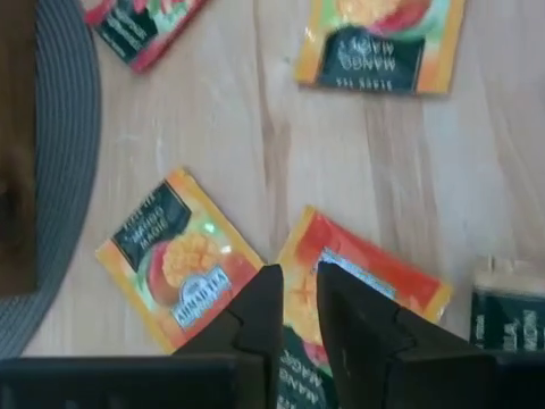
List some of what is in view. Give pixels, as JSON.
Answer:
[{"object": "orange sachet", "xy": [372, 278]}]

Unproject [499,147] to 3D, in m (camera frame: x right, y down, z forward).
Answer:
(0.085, -0.022, 0.140)

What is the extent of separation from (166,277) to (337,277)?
4.22 inches

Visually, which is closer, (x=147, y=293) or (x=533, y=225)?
(x=533, y=225)

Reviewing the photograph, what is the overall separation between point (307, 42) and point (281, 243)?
9.4 cm

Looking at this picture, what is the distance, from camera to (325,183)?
0.160m

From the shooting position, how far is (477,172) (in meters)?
0.141

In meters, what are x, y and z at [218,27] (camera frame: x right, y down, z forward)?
(-0.029, -0.093, 0.193)

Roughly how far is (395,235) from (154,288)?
0.114 metres

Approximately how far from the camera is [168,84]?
19.8 centimetres

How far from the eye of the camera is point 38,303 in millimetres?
202

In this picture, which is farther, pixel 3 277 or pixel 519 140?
pixel 3 277

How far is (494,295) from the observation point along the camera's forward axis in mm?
130

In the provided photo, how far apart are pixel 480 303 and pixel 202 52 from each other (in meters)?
0.172

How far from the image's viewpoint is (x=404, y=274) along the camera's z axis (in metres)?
0.139

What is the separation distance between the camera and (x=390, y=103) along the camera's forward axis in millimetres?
156

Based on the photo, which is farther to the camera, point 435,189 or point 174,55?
point 174,55

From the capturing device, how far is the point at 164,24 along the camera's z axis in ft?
0.665
